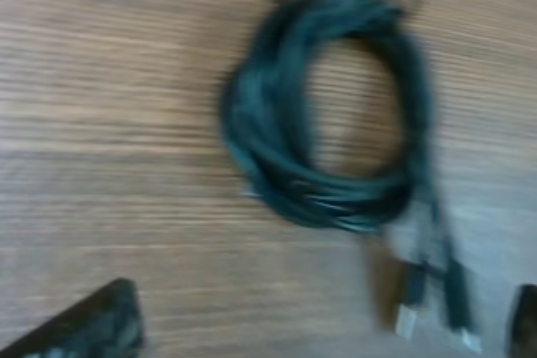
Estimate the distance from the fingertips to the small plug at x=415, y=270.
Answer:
12.4 centimetres
